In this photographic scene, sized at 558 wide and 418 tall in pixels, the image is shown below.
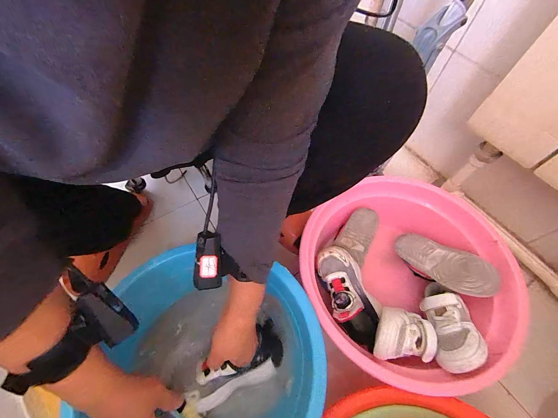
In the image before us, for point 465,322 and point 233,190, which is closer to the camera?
point 233,190

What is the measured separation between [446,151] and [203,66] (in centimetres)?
62.1

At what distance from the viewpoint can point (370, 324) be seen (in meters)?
0.439

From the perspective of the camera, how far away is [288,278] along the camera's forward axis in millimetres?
397

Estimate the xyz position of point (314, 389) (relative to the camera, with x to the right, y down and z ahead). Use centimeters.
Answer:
(4.5, 23.3, 32.6)

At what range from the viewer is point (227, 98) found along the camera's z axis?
0.565 ft

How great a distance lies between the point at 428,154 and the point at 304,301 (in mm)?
532

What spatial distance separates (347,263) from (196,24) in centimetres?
43.0

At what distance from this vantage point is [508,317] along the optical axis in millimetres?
403

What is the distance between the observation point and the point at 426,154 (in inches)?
26.44

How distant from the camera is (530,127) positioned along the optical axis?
0.408m

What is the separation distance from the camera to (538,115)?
393mm

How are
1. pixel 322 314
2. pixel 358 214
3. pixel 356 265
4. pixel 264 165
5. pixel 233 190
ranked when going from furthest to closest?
pixel 358 214, pixel 356 265, pixel 322 314, pixel 233 190, pixel 264 165

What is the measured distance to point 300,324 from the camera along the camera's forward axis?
38.5 cm

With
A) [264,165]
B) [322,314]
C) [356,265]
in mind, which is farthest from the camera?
[356,265]

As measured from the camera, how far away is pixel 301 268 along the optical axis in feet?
1.414

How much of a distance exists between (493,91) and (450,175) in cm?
20.3

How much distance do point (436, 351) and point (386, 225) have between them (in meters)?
0.303

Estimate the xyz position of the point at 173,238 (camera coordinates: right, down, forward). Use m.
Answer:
(-0.265, 0.073, 0.633)

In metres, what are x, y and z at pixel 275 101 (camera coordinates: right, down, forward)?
(-0.003, -0.080, 0.188)

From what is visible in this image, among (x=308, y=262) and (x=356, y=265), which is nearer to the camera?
(x=308, y=262)

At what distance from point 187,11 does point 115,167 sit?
0.136m

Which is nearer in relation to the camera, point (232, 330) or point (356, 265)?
point (232, 330)
